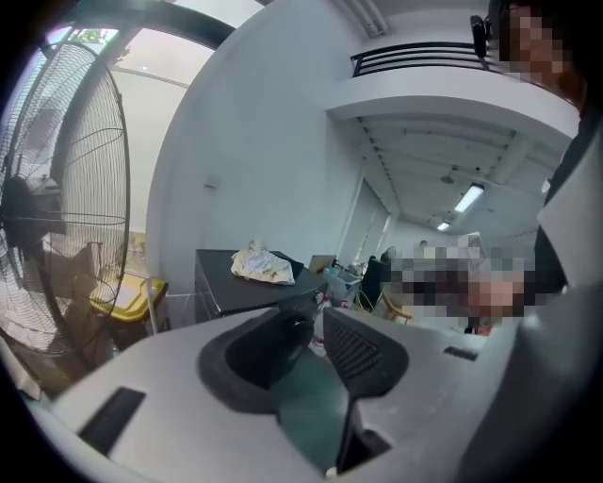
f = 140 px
Along the viewing direction, how far away is the surface at (272, 307) (metres)? -> Roughly 0.48 metres
Does the surface at (365, 194) sit beyond the 1.5 metres mark from the camera? Write 1 for yes and 0 for no. -> 1
What's nearer the camera in this picture, the surface at (354, 252) or the surface at (205, 279)? -> The surface at (205, 279)
What's the distance from my viewpoint to the surface at (292, 147) (metres)? -> Roughly 1.16 metres
